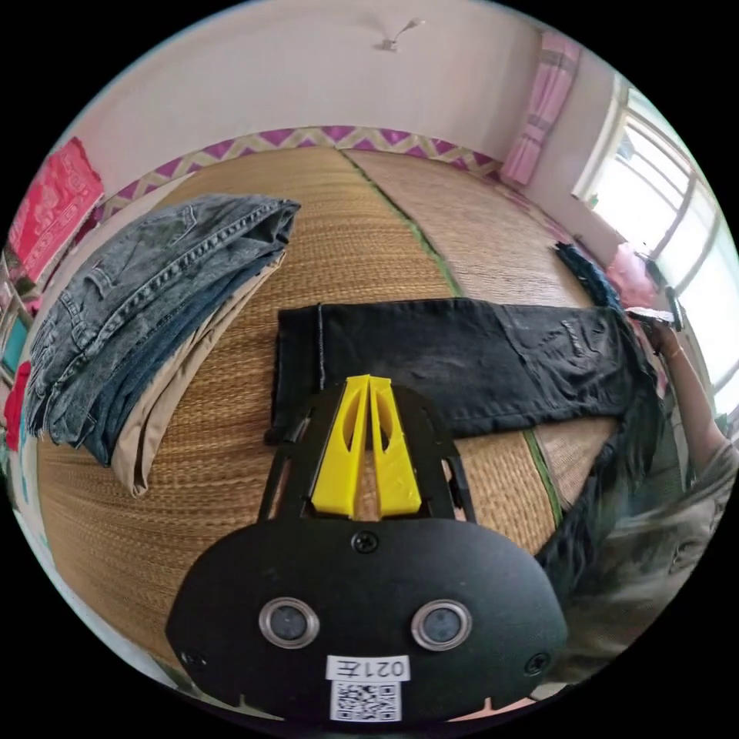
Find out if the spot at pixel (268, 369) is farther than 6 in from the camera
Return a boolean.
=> True
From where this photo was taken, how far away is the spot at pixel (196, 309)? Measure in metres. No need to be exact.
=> Somewhere near 0.23 m.
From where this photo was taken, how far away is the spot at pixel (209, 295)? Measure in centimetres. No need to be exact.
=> Somewhere near 24 cm.
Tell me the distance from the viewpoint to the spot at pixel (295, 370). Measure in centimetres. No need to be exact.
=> Around 26 cm.
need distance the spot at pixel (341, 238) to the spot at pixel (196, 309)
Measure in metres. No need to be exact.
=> Straight line: 0.32 m.
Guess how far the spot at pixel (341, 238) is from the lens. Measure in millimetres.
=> 406 mm.
